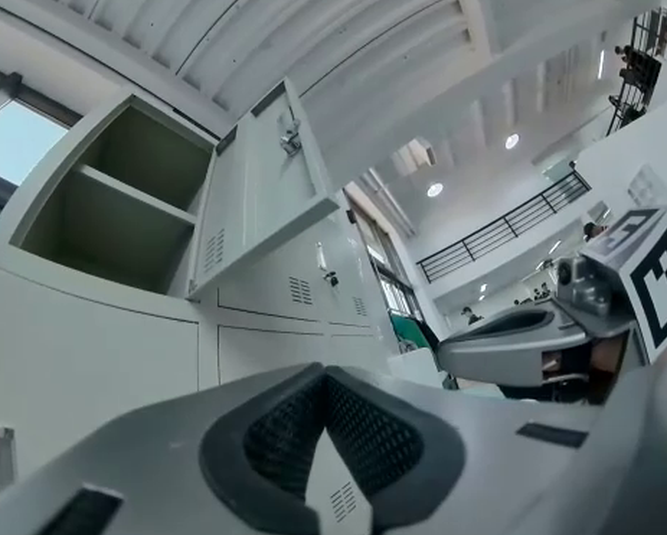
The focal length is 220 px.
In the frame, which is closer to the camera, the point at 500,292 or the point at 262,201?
the point at 262,201

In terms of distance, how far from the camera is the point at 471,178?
18.768 feet

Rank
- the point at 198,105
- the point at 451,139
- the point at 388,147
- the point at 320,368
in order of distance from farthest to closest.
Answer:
the point at 451,139 > the point at 388,147 > the point at 198,105 > the point at 320,368

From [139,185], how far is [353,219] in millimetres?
2393

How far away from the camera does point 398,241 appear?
20.681 feet

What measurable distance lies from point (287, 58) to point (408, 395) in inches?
63.80

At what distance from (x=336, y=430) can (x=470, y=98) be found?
192.4 cm

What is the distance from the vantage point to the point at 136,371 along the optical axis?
17.2 cm

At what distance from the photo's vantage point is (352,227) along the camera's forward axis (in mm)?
2592

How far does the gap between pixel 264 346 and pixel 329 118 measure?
5.360 feet

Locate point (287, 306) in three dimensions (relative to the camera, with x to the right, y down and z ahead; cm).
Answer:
(-9.2, 7.9, 42.8)

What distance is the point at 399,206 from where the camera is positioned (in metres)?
5.866

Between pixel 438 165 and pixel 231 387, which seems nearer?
pixel 231 387

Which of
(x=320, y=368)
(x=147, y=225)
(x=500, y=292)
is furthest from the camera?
(x=500, y=292)

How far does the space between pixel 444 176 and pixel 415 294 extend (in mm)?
3409

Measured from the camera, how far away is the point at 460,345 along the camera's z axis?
0.141m

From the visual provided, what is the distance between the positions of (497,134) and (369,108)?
18.584 ft

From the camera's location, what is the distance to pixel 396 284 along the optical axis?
4497 millimetres

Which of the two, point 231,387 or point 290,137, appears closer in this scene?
point 231,387

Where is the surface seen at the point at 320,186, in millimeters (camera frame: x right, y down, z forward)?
(-11, -71, 183)

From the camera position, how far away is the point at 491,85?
1.056 meters

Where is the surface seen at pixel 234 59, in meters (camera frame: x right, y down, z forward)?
(-0.586, -1.230, 0.894)

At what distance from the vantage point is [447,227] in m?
6.297
